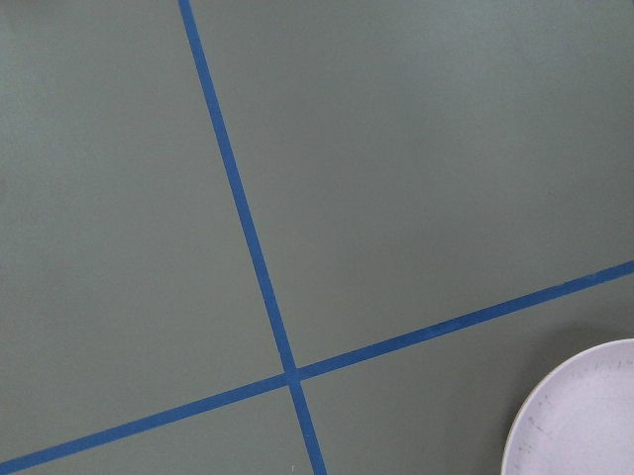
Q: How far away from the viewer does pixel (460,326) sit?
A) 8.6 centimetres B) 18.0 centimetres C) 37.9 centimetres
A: C) 37.9 centimetres
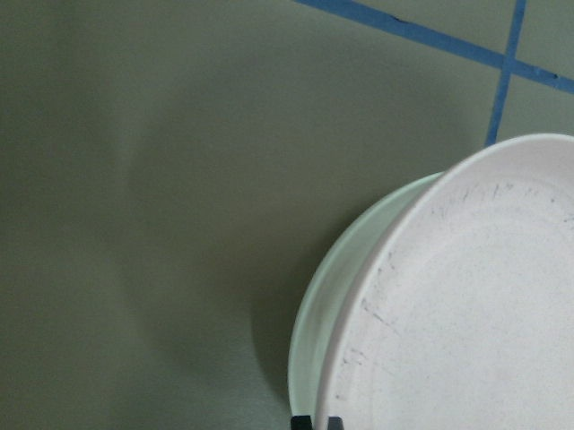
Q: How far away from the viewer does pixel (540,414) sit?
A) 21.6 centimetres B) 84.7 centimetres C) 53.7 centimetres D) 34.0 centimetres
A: A) 21.6 centimetres
